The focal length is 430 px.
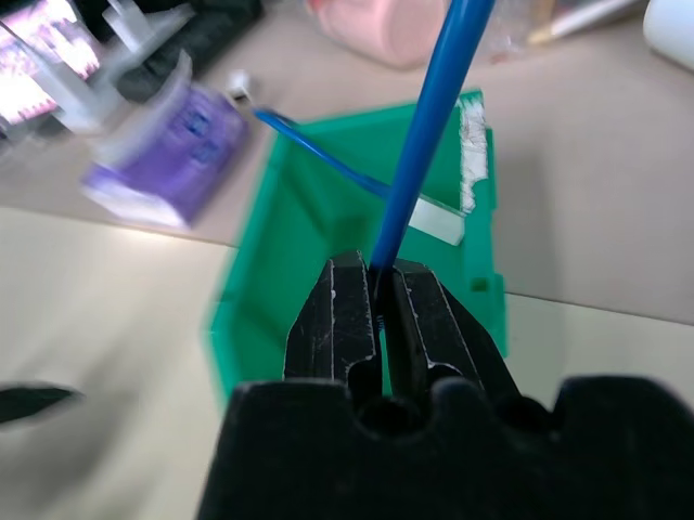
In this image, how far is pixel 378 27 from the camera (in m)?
0.333

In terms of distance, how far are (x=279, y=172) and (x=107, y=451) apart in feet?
0.694

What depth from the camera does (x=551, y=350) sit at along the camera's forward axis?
0.205 metres

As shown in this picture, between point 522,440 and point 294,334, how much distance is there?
1.47 inches

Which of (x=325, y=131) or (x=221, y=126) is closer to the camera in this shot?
(x=325, y=131)

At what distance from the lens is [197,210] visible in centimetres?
37.9

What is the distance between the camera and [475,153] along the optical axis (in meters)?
0.207

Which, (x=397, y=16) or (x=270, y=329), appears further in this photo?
(x=397, y=16)

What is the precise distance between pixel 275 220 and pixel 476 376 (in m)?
0.188

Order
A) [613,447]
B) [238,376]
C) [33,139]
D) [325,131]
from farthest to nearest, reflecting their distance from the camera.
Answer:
[33,139], [325,131], [238,376], [613,447]

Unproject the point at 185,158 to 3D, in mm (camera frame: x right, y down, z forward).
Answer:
(-136, -87, 377)

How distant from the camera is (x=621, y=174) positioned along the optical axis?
24.9cm

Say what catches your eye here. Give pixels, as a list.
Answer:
- blue cable [427,124]

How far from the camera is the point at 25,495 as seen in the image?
0.911 ft

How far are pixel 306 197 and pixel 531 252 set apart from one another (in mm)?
137

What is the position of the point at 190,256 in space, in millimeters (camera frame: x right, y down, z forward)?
(-126, -1, 360)

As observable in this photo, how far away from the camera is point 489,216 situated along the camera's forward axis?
0.186 metres

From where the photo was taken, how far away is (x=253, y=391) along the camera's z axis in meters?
0.060
